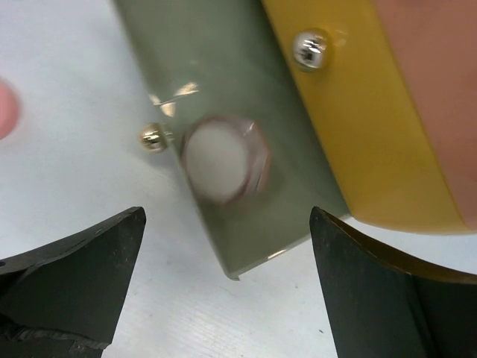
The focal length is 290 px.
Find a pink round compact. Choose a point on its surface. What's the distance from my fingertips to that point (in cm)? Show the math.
Where the fingertips would meet: pixel (226, 215), depth ≈ 14.9 cm
Pink round compact: pixel (9, 101), depth ≈ 23.6 cm
Forward = object depth − fingertip depth = 23.6 − 14.9 = 8.7 cm
Right of the fingertips ≈ -18.2 cm
Down from the fingertips ≈ -8.4 cm
Total distance = √(forward² + right² + down²) = √(8.7² + (-18.2)² + (-8.4)²) = 21.9 cm
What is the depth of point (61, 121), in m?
0.258
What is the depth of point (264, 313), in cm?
28.0
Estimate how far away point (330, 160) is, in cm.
20.6
